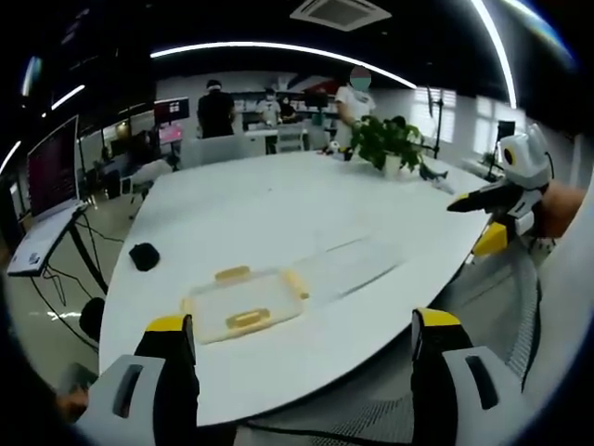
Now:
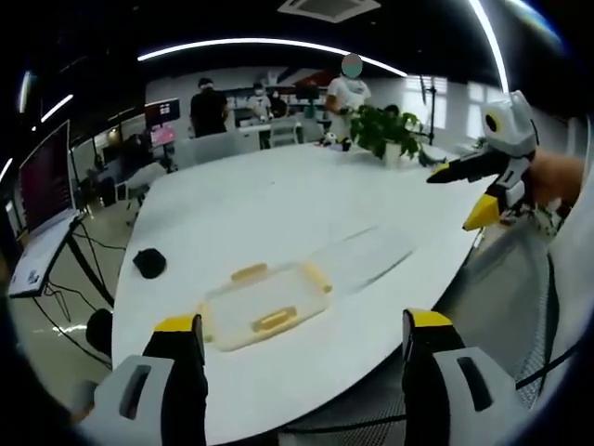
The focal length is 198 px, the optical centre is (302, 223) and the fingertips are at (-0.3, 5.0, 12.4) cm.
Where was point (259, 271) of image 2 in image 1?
[241, 273]
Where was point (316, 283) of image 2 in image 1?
[293, 290]
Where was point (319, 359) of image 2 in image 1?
[287, 360]
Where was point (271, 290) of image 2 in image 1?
[251, 292]
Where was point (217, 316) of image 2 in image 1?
[199, 312]
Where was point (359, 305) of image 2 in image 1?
[335, 313]
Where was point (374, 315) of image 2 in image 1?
[350, 323]
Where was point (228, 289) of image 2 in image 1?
[212, 287]
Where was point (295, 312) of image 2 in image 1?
[268, 314]
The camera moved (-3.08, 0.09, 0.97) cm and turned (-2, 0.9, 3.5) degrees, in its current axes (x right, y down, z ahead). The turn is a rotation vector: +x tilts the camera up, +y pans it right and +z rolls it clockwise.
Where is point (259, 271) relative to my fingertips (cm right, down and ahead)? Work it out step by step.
Same point in image 1: (241, 273)
Lens distortion: small
Without the rotation = (241, 273) rotated by (2, -0.9, -3.5) degrees = (241, 270)
Shift in x = 241 - 259 = -18 px
Pixels from centre = 241 - 302 = -61 px
Depth = (focal length × move right - pixels from centre × move ahead) / shift = (198 × (-3.08) - (-61) × 0.97) / (-18) = (-609.84 - (-59.17)) / (-18) = -550.67 / (-18) = 30.6 cm
Right of the camera ≈ -6.9 cm
Down from the camera ≈ 7.7 cm
From the fingertips = (right, down, depth) - fingertips = (-6.9, 7.7, 30.6) - (-0.3, 5.0, 12.4) = (-6.6, 2.7, 18.2) cm
Is that point where the fingertips would close? no
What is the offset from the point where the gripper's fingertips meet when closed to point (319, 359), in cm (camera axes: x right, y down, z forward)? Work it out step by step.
Same point in image 1: (287, 360)
Lens distortion: too large to triangulate
Depth by eye ≈ 19.8 cm
Right of the camera ≈ 2.1 cm
Down from the camera ≈ 16.4 cm
From the fingertips = (right, down, depth) - fingertips = (2.1, 16.4, 19.8) - (-0.3, 5.0, 12.4) = (2.4, 11.4, 7.4) cm
Is that point where the fingertips would close? no
